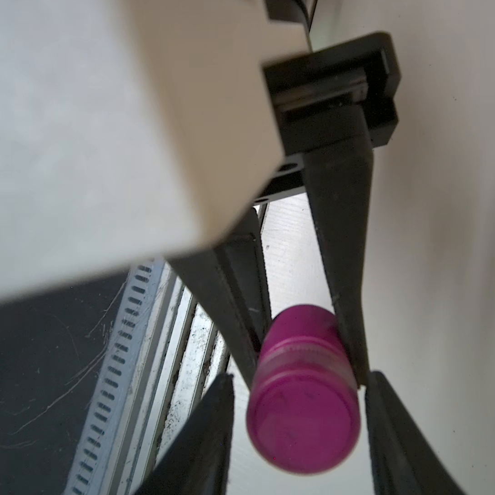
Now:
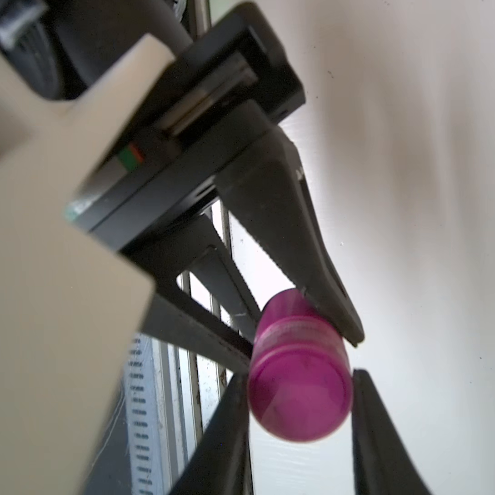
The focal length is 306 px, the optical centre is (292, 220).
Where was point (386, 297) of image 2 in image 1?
[388, 346]
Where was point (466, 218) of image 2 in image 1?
[481, 300]
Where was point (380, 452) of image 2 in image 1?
on the gripper
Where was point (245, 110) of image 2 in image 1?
moved
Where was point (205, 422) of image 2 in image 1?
[175, 404]
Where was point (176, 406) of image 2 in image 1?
[153, 377]
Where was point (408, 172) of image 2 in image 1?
[441, 241]
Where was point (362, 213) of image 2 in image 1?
[389, 262]
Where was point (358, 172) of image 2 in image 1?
[396, 224]
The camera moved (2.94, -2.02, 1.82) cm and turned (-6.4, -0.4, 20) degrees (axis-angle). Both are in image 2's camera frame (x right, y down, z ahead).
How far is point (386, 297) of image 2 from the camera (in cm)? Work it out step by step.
Same point in image 1: (388, 346)
Lens distortion: small, but non-square pixels can throw off triangulation
Depth: about 23.5 cm
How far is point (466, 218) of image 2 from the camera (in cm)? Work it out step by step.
Same point in image 1: (481, 300)
Lens distortion: small, but non-square pixels can throw off triangulation
Depth: about 21.9 cm
